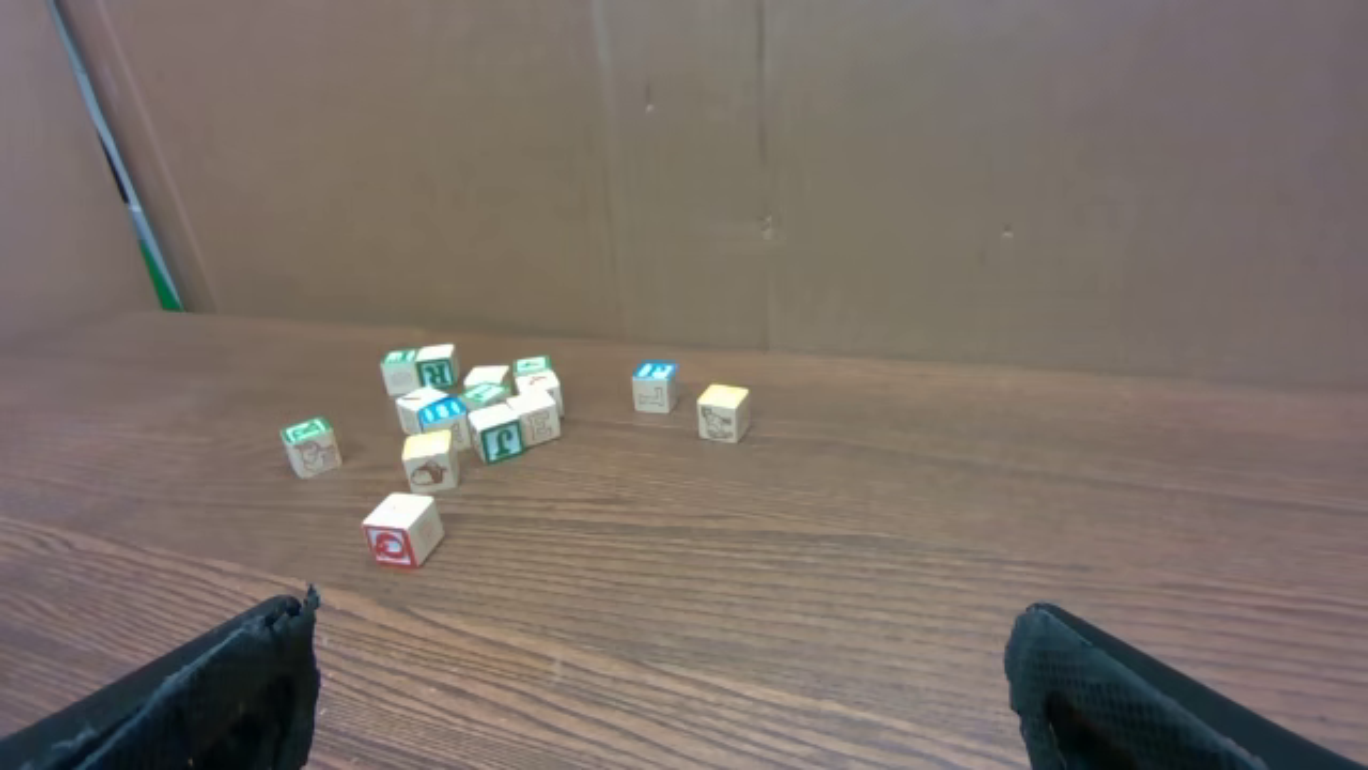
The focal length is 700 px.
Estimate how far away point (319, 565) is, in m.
0.41
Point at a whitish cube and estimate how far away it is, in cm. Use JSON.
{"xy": [430, 452], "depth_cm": 46.0}
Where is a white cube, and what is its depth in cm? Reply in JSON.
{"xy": [723, 403], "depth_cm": 49.2}
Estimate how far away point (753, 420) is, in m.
0.53
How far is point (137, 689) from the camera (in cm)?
6.5
